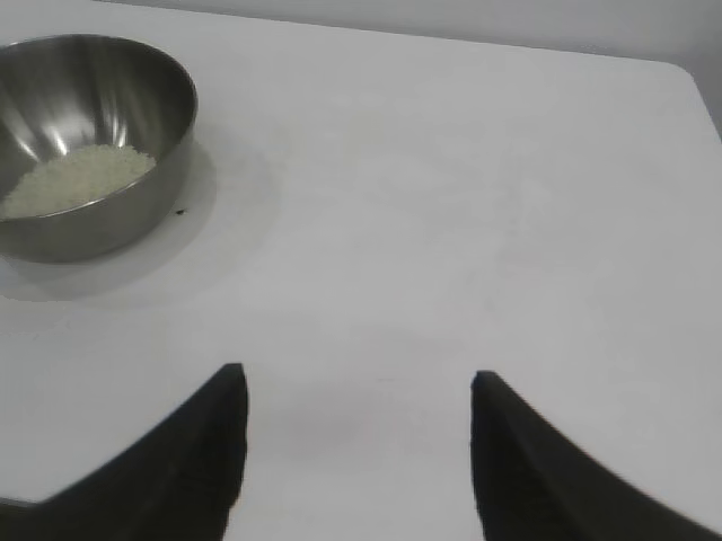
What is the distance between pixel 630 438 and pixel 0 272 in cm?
41.1

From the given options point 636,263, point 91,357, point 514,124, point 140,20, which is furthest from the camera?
point 140,20

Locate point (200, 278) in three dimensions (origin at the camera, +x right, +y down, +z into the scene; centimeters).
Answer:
(-11.0, 1.4, 38.9)

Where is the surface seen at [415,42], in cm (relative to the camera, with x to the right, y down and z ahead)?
(5.1, -21.5, 57.8)

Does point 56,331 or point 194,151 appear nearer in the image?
point 56,331

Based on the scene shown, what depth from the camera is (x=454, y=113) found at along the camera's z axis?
1.665 ft

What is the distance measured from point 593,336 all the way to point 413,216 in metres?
0.148

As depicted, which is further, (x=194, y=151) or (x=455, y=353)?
(x=194, y=151)

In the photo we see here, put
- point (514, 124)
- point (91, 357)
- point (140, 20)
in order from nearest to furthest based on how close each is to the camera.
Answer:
point (91, 357)
point (514, 124)
point (140, 20)

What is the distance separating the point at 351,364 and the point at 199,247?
0.461 feet

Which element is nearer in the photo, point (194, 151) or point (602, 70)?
point (194, 151)

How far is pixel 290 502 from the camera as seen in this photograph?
306 mm

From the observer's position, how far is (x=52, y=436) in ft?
1.054

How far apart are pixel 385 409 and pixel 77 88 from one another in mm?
330

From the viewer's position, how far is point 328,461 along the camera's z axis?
12.57 inches

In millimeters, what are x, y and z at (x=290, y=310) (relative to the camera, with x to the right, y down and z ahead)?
(-48, 34, 375)

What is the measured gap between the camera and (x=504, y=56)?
56.6 cm

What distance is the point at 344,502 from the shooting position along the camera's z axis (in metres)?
0.307

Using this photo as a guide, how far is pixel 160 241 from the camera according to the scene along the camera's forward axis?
408mm

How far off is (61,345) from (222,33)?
1.165 ft

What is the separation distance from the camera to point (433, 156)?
1.545ft

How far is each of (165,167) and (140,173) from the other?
0.086m

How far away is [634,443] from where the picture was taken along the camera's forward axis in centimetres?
33.1
